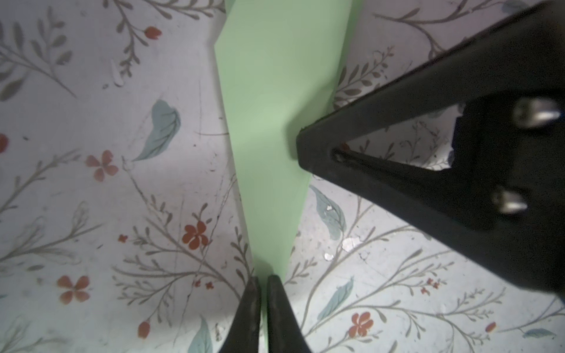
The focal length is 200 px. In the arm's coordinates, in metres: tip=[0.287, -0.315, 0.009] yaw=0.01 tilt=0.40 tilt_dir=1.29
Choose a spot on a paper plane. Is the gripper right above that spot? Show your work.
Paper plane: pixel (268, 122)
Spot straight below the gripper: (262, 279)
Offset right in the picture ≈ 0.004 m
Offset up in the picture ≈ 0.074 m
Picture right, in the arm's axes = (cos(yaw), sin(yaw)) = (cos(0.01), sin(0.01)) = (1.000, 0.010)
Picture up, in the arm's axes = (-sin(yaw), cos(yaw)) = (-0.010, 1.000)
Move = offset right × picture right + offset up × picture up = 0.004 × (1.000, 0.010) + 0.074 × (-0.010, 1.000) = (0.003, 0.074) m
New position = tip + move = (0.287, -0.315) + (0.003, 0.074) = (0.290, -0.241) m
Length of the move = √(0.003² + 0.074²) = 0.074 m
Lined up (within 0.02 m)? 0.074 ≥ 0.02, so no
